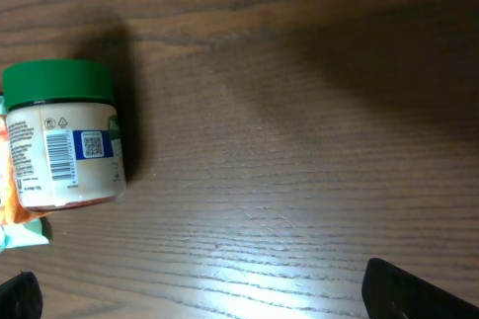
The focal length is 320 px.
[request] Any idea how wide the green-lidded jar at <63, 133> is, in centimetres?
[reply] 6.3 cm
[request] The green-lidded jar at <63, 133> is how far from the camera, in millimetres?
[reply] 179 mm
